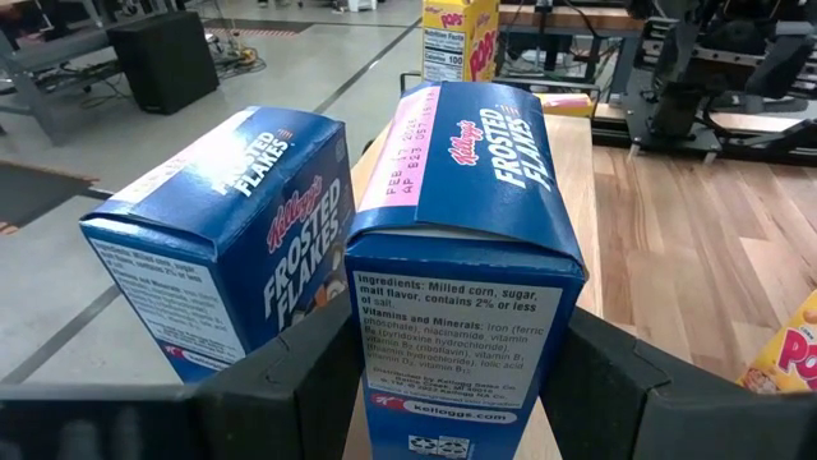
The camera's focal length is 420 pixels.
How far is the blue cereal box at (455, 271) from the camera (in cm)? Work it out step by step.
Actual span ≈ 4.1 cm
Edge pixels: (347, 271), (584, 271)
Span in the image = 584 - 347 = 237 px
Depth = focal length × actual span / span in the image = 420 × 4.1 / 237 = 7.3 cm
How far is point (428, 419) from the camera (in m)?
0.103
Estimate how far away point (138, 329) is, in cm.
149.1
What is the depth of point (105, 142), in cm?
268.1
